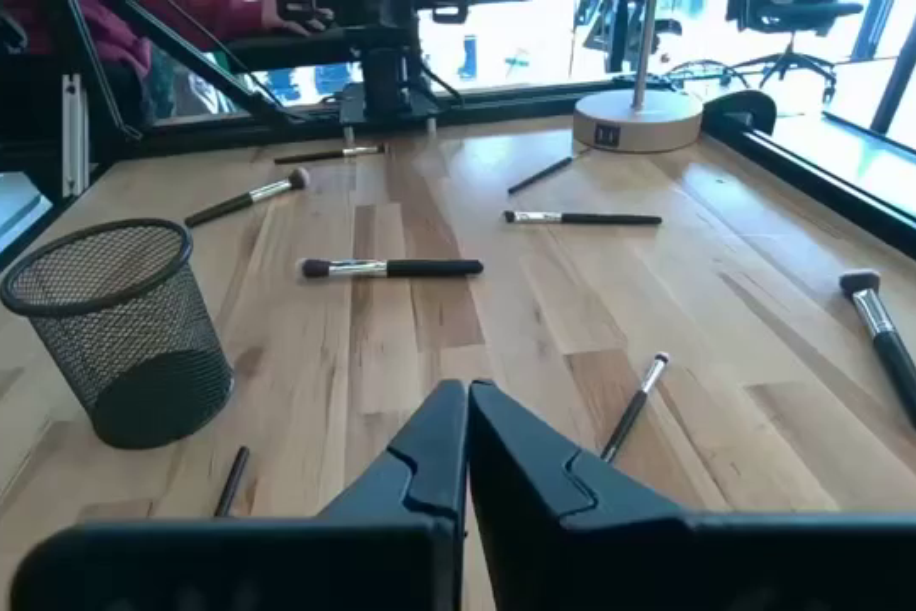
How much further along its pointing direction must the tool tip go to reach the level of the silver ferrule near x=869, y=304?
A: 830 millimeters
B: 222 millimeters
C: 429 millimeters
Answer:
B: 222 millimeters
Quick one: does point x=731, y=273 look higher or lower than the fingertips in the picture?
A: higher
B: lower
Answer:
A: higher
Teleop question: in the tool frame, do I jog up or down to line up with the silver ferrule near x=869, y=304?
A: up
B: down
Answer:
B: down
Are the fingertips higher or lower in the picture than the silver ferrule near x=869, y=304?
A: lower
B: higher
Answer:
A: lower
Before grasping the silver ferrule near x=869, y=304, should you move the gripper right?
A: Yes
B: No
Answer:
A: Yes
